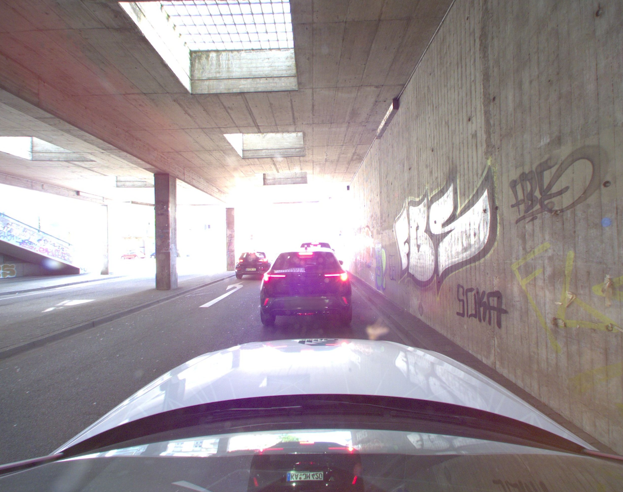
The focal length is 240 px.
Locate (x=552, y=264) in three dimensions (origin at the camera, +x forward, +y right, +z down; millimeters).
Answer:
(2072, 2088, 155)

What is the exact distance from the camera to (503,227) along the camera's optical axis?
102 inches

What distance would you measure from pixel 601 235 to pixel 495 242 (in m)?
1.00

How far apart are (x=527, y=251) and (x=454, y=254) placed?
120cm

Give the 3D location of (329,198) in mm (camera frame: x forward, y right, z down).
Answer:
(16595, 1223, -3215)

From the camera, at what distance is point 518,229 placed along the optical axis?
95.3 inches

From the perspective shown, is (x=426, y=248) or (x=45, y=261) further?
(x=45, y=261)

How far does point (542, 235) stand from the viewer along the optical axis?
7.09 ft

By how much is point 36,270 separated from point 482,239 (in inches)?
881

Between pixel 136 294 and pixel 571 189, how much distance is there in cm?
977

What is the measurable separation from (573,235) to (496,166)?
111 centimetres

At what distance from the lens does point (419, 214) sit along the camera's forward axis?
468cm

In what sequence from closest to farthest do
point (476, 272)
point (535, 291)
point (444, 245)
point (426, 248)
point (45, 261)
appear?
point (535, 291)
point (476, 272)
point (444, 245)
point (426, 248)
point (45, 261)

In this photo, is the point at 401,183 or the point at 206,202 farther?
the point at 206,202

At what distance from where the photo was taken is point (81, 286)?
11.6 metres

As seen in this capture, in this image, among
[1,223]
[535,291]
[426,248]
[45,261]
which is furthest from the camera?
[45,261]

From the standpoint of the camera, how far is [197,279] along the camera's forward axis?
1149cm

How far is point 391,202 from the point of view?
6.33 m

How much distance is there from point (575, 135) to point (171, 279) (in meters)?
9.87

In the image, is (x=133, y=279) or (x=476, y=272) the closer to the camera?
(x=476, y=272)

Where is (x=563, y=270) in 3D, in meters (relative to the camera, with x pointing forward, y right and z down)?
(1.98, 2.09, 0.20)

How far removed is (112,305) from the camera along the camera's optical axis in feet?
21.0

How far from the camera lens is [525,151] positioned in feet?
7.58
